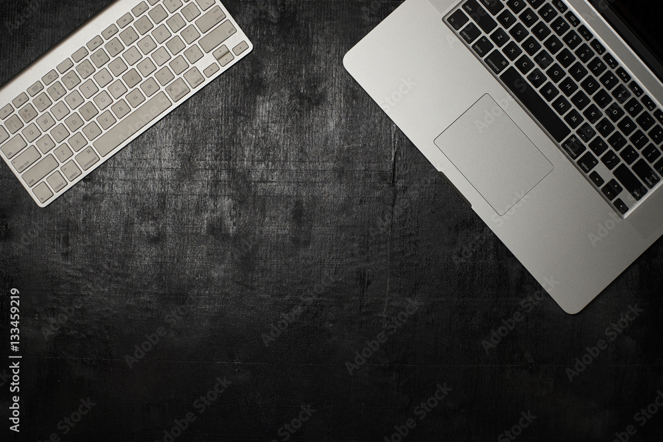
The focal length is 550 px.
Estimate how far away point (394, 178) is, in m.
0.597
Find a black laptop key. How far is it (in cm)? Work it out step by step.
Position in the image: (535, 104)
Endpoints: (504, 71), (565, 137)
Size in pixels = sqrt((565 - 504)^2 + (137 - 71)^2) = 90 px
True size ≈ 9.1 cm
Distance from the camera = focal length * true size / size in pixels = 550 * 9.1 / 90 = 55.6 cm
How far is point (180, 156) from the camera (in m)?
0.597
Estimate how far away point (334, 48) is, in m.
0.598
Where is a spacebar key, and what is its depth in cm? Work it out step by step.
Position in the image: (132, 124)
Endpoints: (97, 151), (167, 97)
Size in pixels = sqrt((167 - 97)^2 + (151 - 97)^2) = 88 px
True size ≈ 9.4 cm
Distance from the camera = focal length * true size / size in pixels = 550 * 9.4 / 88 = 58.8 cm
